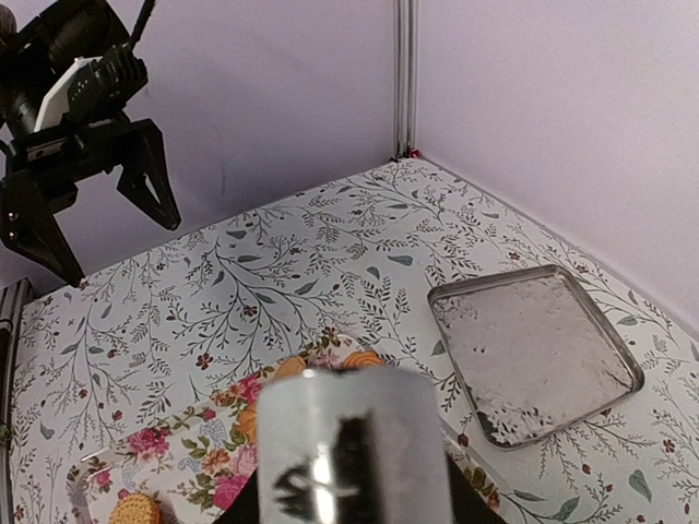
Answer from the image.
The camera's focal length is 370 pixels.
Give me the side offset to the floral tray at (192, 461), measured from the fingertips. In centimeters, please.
From here, 12.8 cm to the left.
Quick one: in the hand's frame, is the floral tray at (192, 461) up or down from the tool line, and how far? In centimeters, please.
Go 16.6 cm down.
